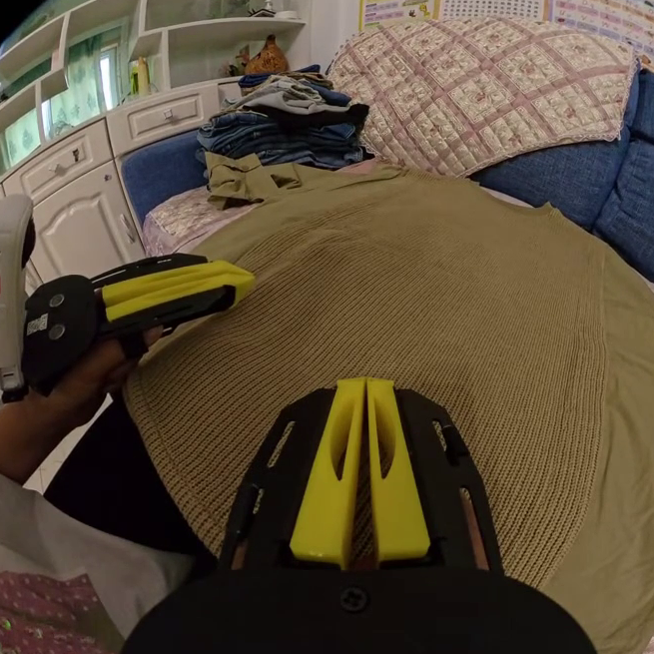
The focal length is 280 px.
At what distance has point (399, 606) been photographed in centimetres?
3.4

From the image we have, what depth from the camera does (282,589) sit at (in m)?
0.040

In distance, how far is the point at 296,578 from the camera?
0.139ft

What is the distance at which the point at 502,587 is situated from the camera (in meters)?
0.032

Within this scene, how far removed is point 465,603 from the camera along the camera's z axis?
1.24 inches

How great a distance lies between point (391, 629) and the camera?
1.18 inches

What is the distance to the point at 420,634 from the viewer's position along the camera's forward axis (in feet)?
0.091

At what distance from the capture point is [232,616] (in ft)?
0.113
